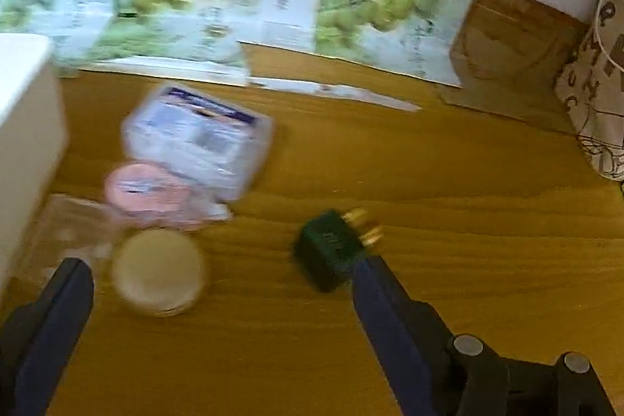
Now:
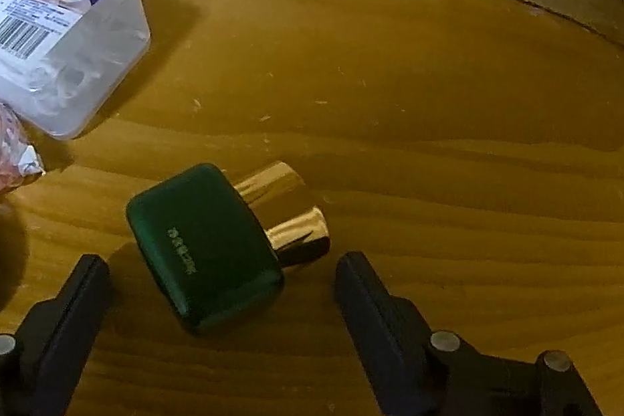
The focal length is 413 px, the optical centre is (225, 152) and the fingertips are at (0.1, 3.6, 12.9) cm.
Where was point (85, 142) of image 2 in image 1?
[240, 203]
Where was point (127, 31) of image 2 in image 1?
[262, 143]
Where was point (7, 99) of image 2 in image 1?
[197, 178]
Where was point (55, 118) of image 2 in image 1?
[232, 190]
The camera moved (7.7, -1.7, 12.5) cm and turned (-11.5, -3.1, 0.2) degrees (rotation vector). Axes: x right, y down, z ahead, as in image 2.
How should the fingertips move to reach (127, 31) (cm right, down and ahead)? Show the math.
In image 1: (262, 143)
Lens distortion: small
With the camera's turn undone = (262, 143) rotated by (11.5, 3.1, -0.2) degrees = (286, 58)
Shift in x = 286 - 127 = 159 px
Pixels from centre = 286 - 225 = 61 px
Depth = (focal length * move right - pixels from centre * move ahead) / shift = (413 * 7.7 - 61 * 12.5) / 159 = (3180.1 - 762.5) / 159 = 2417.6 / 159 = 15.2 cm
Right of the camera ≈ -3.8 cm
Down from the camera ≈ -4.7 cm
From the fingertips = (right, down, depth) - fingertips = (-3.8, -4.7, 15.2) - (0.1, 3.6, 12.9) = (-3.9, -8.3, 2.3) cm
Would the fingertips close on that exact spot? no
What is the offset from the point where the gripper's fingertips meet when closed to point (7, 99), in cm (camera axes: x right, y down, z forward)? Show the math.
In image 1: (197, 178)
Lens distortion: too large to triangulate
Estimated depth ≈ 13.7 cm
Right of the camera ≈ -8.1 cm
Down from the camera ≈ -1.9 cm
From the fingertips = (right, down, depth) - fingertips = (-8.1, -1.9, 13.7) - (0.1, 3.6, 12.9) = (-8.2, -5.5, 0.8) cm
Would the fingertips close on that exact spot? no
